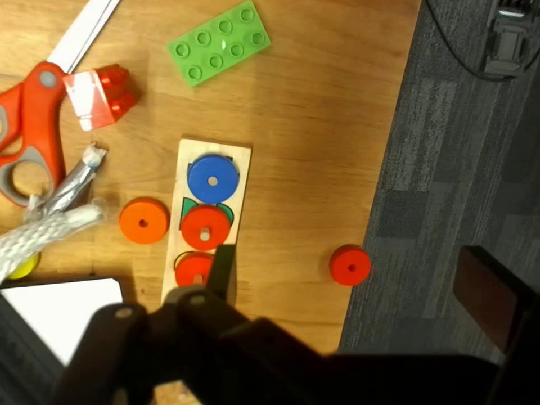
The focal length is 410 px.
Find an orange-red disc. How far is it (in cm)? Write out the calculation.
Pixel: (350, 262)
Edges: (335, 279), (363, 251)
Span in pixels = sqrt((363 - 335)^2 + (279 - 251)^2) = 40 px
True span: about 3.5 cm
Depth = focal length * true span / span in pixels = 410 * 3.5 / 40 = 35.9 cm
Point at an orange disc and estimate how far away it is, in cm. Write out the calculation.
Pixel: (145, 212)
Edges: (119, 220), (169, 220)
Span in pixels = 169 - 119 = 50 px
True span: about 3.8 cm
Depth = focal length * true span / span in pixels = 410 * 3.8 / 50 = 31.2 cm
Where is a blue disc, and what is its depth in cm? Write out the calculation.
Pixel: (212, 173)
Edges: (187, 179), (238, 179)
Span in pixels = 238 - 187 = 51 px
True span: about 3.8 cm
Depth = focal length * true span / span in pixels = 410 * 3.8 / 51 = 30.5 cm
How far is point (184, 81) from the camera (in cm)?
29.8
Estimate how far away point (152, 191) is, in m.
0.33
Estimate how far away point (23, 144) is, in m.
0.29
